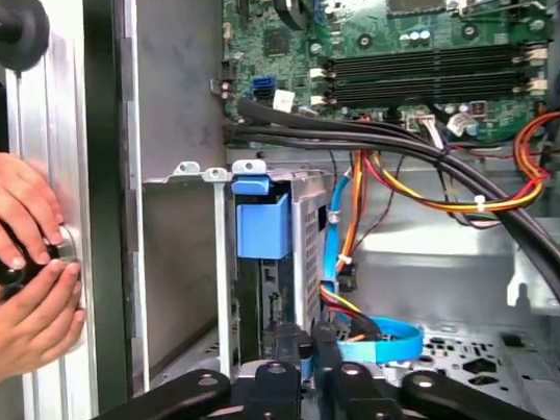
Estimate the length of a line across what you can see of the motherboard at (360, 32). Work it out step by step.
Actual size ≈ 24.4 cm
Edge pixels: (223, 32), (550, 32)
Apparent size = 550 − 223 = 327 px
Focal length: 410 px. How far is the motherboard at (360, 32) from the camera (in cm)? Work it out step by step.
Distance = focal length × actual size ÷ apparent size = 410 × 24.4 ÷ 327 = 30.6 cm
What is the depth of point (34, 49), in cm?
43.0
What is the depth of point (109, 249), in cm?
20.5
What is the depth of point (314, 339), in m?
0.145
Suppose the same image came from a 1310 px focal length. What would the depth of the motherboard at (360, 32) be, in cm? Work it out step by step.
Distance = focal length × actual size ÷ apparent size = 1310 × 24.4 ÷ 327 = 97.7 cm
